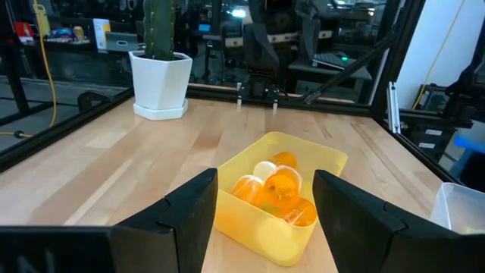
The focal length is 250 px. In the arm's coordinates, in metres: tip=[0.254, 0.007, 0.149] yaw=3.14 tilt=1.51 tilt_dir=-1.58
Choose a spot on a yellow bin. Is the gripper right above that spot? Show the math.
Yellow bin: at (276, 239)
Where the gripper would land: below the image
Gap right in the image ≈ 0.036 m
Gap up in the image ≈ 0.092 m
Image right, in the arm's axes = (cos(yaw), sin(yaw)) = (cos(3.14), sin(3.14)) = (-1.000, 0.002)
Image up, in the arm's axes = (-sin(yaw), cos(yaw)) = (-0.002, -1.000)
Move = gap right · image right + gap up · image up = 0.036 · (-1.000, 0.002) + 0.092 · (-0.002, -1.000) = (-0.036, -0.092) m
Target = tip + move = (0.254, 0.007) + (-0.036, -0.092) = (0.218, -0.085) m
Distance to move = √((-0.036)² + (-0.092)²) = 0.099 m
Lined up (within 0.02 m)? 0.099 ≥ 0.02, so no
